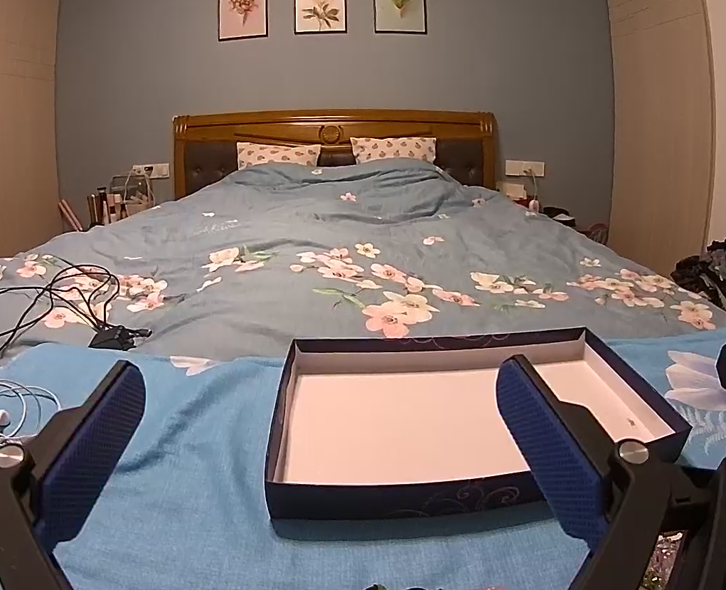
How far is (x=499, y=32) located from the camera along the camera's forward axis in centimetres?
208.3

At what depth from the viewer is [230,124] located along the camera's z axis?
2182mm

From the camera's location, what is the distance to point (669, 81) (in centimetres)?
164.9

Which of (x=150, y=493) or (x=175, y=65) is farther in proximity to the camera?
(x=175, y=65)

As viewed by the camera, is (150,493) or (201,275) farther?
(201,275)

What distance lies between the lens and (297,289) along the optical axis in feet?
2.29

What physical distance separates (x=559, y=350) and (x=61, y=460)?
1.418 feet

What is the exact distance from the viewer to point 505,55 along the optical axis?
2.13 meters

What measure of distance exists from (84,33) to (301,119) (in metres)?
1.60

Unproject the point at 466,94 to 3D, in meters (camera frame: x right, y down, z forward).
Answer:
(0.601, -1.093, 2.212)

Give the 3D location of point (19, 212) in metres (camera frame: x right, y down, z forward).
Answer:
(-2.021, -0.425, 1.972)

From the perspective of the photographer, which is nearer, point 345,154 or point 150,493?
point 150,493

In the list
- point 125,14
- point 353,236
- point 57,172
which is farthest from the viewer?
point 57,172

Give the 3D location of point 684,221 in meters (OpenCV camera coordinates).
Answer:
(1.625, -0.296, 1.739)

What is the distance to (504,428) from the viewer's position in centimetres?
32.2

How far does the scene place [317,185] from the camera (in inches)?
75.89

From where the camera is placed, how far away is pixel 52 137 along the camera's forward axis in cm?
218.4

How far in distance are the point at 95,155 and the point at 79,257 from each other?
1.76 m

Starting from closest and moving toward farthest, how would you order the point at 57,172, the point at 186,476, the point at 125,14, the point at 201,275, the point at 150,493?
the point at 150,493 → the point at 186,476 → the point at 201,275 → the point at 125,14 → the point at 57,172

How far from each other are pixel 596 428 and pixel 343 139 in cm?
227.9

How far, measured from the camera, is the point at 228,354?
54.8cm

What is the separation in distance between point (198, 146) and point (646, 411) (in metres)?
2.39

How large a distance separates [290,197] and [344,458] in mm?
1499
